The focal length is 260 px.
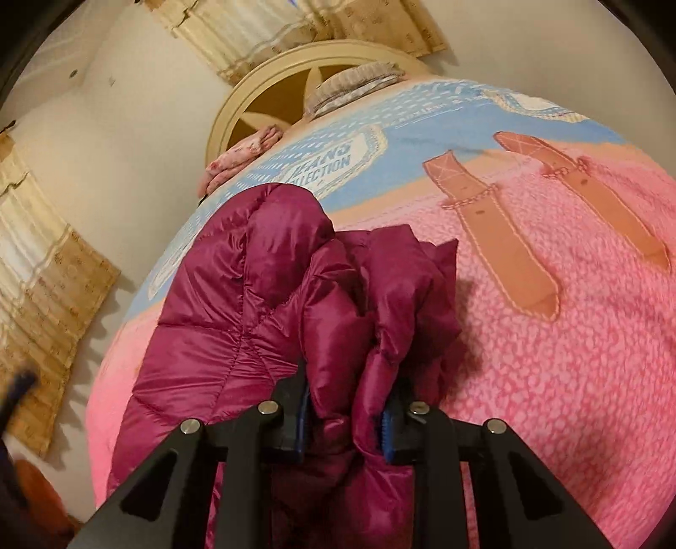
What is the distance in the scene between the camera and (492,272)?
150 mm

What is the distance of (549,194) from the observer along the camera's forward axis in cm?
15.7

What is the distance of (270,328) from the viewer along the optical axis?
0.125m

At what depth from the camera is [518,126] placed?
0.834 ft

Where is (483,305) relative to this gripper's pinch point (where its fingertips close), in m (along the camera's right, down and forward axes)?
(0.085, -0.028, 0.011)

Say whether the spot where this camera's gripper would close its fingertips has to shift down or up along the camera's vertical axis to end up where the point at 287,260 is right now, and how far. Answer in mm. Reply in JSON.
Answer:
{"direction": "up", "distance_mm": 52}

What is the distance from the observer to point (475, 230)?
0.597 feet

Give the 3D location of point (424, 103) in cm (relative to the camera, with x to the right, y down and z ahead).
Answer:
(20.6, -46.4, 49.7)

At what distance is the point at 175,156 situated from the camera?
165.6cm

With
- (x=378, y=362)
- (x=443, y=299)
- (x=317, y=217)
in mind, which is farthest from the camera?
(x=317, y=217)

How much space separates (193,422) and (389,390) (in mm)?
66

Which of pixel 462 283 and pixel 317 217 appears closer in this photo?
pixel 317 217

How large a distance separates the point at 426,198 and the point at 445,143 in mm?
142

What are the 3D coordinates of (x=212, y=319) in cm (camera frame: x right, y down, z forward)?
(-7.4, 1.6, 13.8)

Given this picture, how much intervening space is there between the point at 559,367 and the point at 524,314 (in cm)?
3.9

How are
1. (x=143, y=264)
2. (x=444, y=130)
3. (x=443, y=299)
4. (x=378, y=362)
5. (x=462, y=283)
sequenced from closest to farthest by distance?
(x=378, y=362), (x=443, y=299), (x=462, y=283), (x=444, y=130), (x=143, y=264)

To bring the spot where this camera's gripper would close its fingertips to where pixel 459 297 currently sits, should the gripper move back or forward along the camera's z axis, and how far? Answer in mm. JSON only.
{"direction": "forward", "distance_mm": 25}

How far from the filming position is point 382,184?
31.6cm

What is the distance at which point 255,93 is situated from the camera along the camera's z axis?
1.314 m

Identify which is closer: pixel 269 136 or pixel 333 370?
pixel 333 370

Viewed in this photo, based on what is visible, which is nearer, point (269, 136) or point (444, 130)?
point (444, 130)

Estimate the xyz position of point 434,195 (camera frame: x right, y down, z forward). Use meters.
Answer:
(0.097, -0.099, 0.244)

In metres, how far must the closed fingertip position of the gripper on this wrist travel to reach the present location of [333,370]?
0.042

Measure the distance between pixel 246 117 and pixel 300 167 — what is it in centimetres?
138.0

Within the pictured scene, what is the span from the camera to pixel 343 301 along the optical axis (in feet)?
0.346

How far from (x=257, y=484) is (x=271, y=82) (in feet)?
6.269

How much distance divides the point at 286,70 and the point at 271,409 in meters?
1.860
